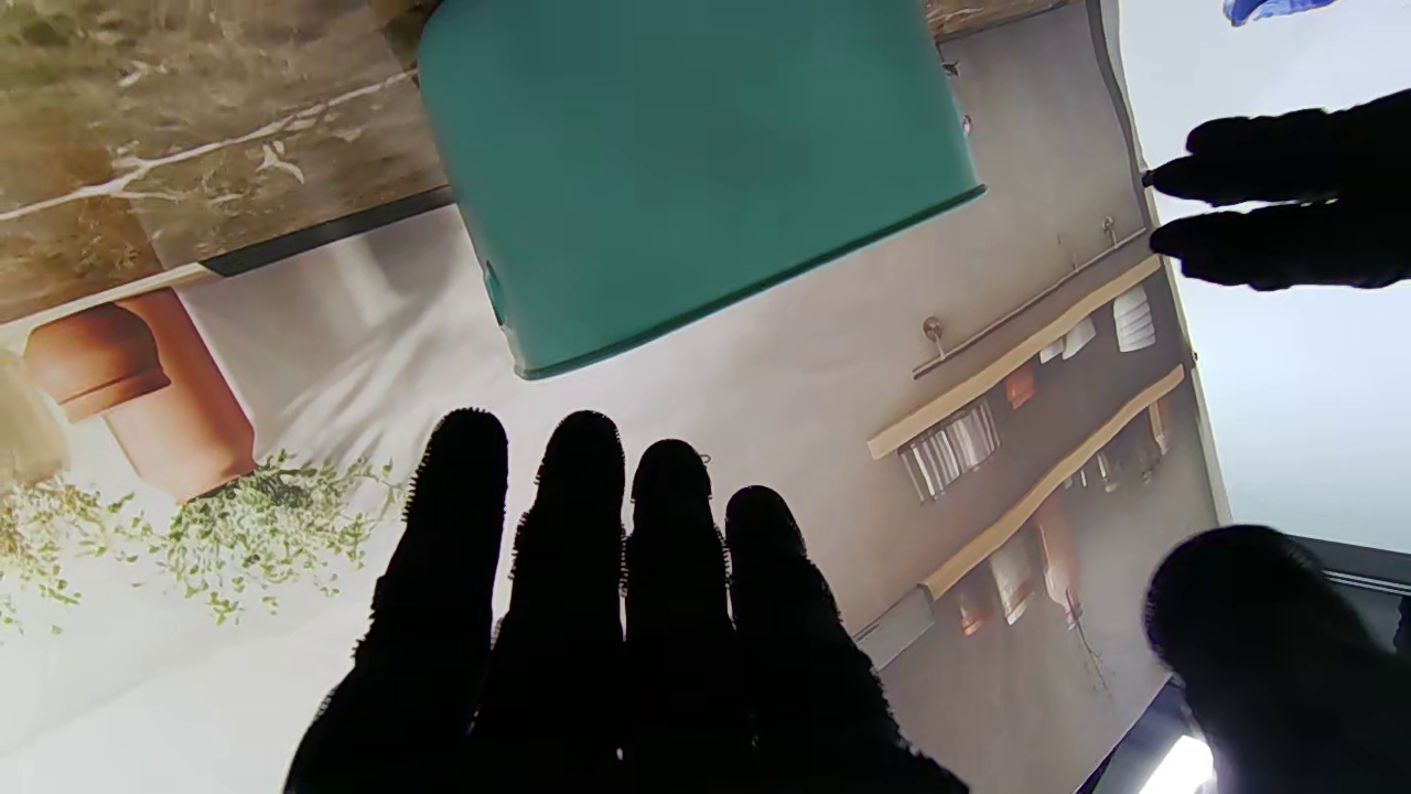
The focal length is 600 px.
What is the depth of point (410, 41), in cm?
24.6
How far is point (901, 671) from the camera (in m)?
0.769
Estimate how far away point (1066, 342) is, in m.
0.914
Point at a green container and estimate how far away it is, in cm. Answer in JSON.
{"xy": [692, 141], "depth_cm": 23.3}
